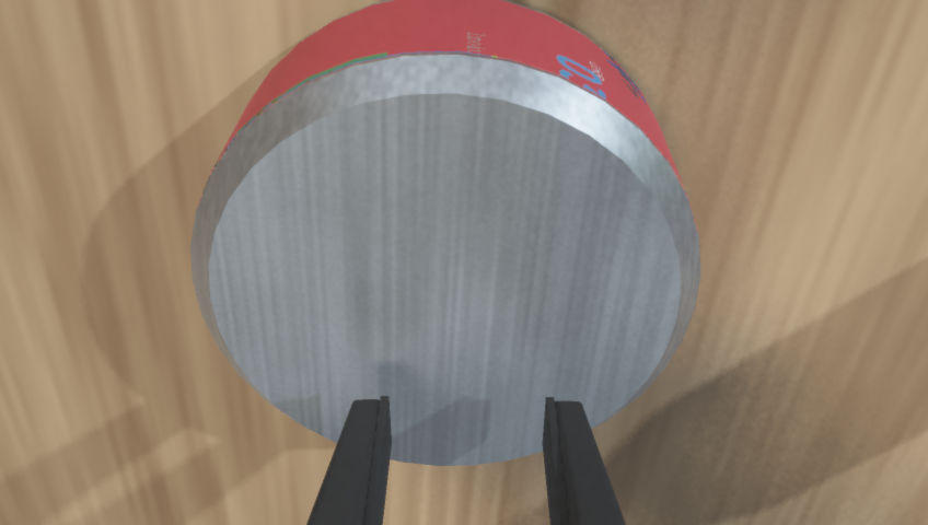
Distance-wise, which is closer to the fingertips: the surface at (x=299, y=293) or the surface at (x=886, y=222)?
the surface at (x=299, y=293)
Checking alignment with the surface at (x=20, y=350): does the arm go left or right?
left
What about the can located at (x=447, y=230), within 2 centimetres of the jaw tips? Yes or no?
no
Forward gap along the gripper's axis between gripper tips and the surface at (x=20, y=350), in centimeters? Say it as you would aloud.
five centimetres
